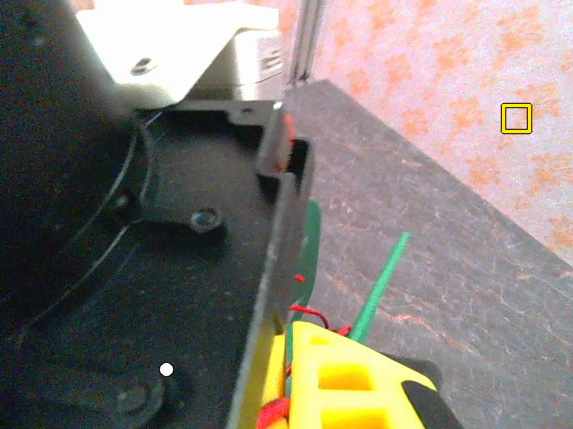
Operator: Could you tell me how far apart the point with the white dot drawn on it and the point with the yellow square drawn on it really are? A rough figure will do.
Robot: 0.57m.
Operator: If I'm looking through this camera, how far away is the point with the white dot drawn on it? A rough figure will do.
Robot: 0.04m.
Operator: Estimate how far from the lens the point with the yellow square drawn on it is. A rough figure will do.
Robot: 0.48m.
